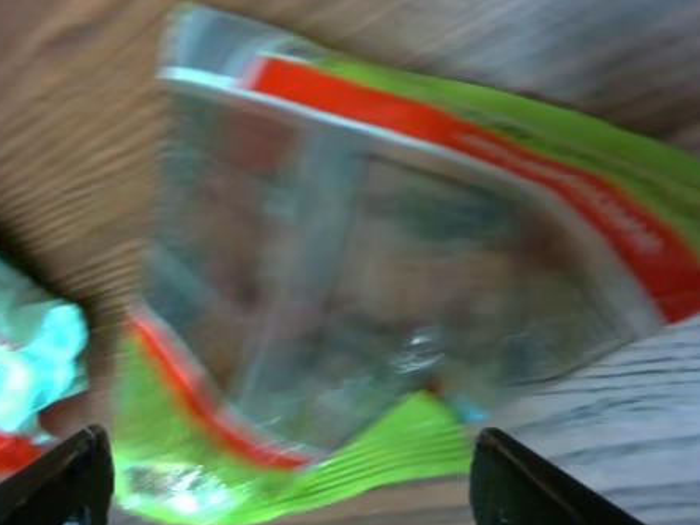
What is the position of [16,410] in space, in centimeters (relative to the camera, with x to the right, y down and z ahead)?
(-13.7, 6.1, 19.4)

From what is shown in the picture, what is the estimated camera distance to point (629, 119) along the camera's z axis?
0.113 meters

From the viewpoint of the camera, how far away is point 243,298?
0.165m

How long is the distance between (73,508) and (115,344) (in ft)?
0.493

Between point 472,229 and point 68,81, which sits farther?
point 68,81

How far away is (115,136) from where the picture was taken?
0.173 metres

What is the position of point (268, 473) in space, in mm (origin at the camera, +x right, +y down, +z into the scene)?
(-28, 73, 173)

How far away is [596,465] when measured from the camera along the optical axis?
14.0 centimetres

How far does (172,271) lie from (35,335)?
6.3 cm

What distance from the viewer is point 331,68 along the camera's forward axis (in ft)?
0.424

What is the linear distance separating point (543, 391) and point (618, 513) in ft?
0.246

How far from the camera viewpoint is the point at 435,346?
145mm

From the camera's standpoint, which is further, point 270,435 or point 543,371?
point 270,435

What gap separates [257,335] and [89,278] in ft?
0.298

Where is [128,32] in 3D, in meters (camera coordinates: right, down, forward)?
(-0.071, -0.074, 0.156)

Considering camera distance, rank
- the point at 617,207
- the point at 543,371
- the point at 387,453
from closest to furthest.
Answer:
the point at 617,207
the point at 543,371
the point at 387,453

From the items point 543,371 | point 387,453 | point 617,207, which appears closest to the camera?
point 617,207

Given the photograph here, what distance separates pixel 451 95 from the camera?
123 millimetres

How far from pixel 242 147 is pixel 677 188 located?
107 mm

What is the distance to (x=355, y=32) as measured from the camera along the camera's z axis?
0.128 metres

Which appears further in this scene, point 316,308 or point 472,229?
point 316,308

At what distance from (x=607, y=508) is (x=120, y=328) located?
19.0 centimetres

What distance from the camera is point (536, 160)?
0.118m
